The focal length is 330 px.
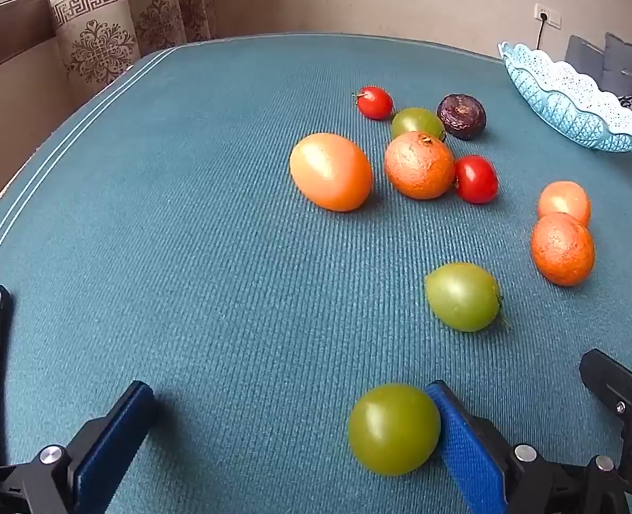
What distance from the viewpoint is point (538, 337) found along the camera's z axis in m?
0.127

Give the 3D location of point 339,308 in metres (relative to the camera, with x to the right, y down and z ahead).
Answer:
(0.010, 0.021, 0.134)

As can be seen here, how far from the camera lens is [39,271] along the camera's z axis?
0.464ft

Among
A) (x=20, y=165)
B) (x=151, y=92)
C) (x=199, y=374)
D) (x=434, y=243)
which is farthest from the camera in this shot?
(x=20, y=165)

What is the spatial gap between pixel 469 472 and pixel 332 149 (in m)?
0.142

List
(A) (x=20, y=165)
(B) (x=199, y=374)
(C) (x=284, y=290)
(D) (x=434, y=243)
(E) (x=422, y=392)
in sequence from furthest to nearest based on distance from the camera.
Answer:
(A) (x=20, y=165)
(D) (x=434, y=243)
(C) (x=284, y=290)
(B) (x=199, y=374)
(E) (x=422, y=392)

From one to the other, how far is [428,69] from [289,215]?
32.3 cm

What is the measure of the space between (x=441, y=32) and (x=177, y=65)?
1375 millimetres

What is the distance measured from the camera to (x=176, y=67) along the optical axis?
0.342 m

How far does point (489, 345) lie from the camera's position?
0.125m

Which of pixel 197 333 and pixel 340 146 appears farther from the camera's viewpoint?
pixel 340 146

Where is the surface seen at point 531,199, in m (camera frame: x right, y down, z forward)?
(0.151, -0.044, 0.191)

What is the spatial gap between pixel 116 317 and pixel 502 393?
172 millimetres

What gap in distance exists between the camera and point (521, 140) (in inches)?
9.68

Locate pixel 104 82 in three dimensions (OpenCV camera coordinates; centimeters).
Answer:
(-39.4, -35.7, 47.4)

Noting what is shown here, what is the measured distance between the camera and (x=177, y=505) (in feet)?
0.264

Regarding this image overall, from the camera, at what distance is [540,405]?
10.6 centimetres

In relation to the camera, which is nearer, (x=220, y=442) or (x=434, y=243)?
(x=220, y=442)

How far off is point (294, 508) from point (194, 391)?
0.057m

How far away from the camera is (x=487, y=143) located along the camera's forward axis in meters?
0.232

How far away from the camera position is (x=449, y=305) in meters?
0.115

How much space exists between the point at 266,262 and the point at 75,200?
152 mm

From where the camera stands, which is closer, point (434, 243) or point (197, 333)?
point (197, 333)
